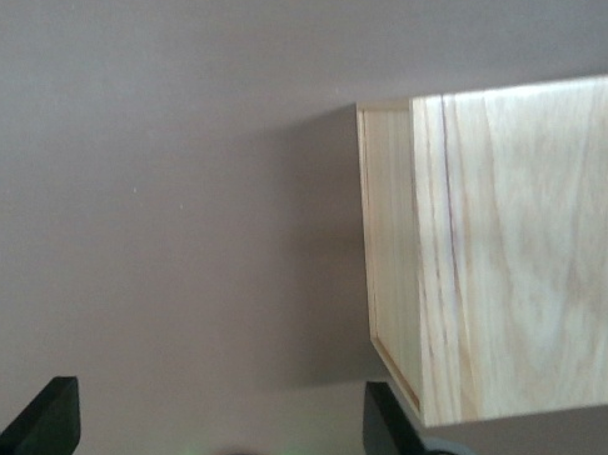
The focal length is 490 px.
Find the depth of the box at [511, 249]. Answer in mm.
475
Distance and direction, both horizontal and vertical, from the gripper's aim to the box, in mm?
264 to the right / 12 up
